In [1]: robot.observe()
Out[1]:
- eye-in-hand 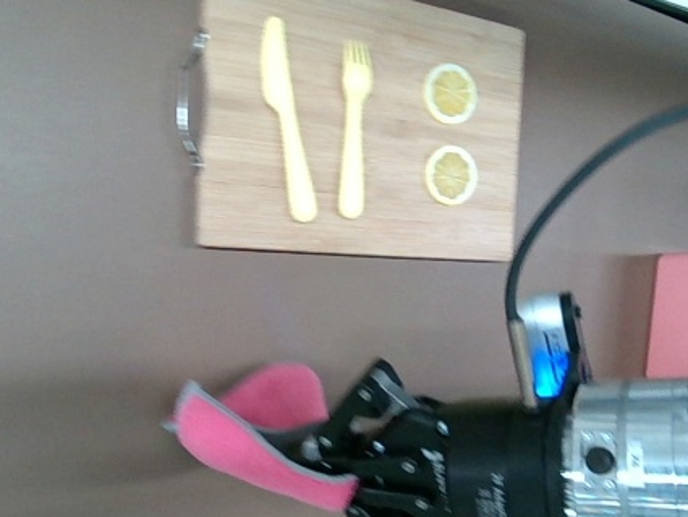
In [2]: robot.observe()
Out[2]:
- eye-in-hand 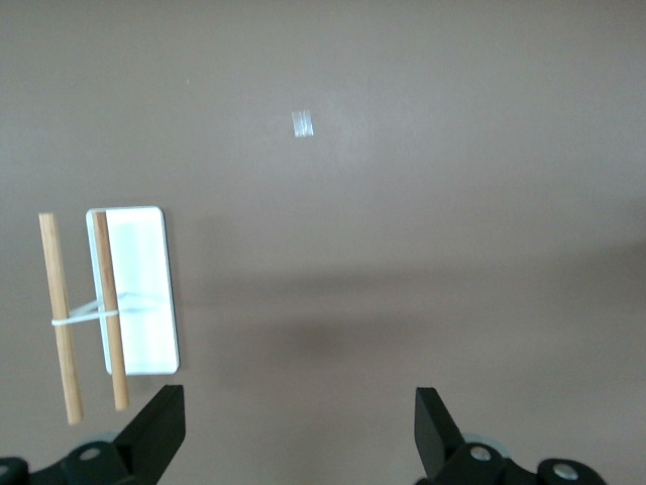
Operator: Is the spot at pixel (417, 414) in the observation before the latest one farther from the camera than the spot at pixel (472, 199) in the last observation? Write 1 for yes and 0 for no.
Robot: 0
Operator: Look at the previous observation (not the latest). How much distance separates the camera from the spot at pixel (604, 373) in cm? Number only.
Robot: 79.8
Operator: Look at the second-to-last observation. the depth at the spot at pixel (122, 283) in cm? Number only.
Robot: 52.5
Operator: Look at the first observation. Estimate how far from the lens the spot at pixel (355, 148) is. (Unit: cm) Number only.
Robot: 61.4
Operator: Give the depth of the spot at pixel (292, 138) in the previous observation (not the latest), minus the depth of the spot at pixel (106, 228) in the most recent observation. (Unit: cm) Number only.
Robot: 13.7
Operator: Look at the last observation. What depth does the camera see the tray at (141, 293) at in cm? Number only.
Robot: 55.3
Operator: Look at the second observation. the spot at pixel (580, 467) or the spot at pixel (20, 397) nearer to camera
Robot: spot at pixel (580, 467)
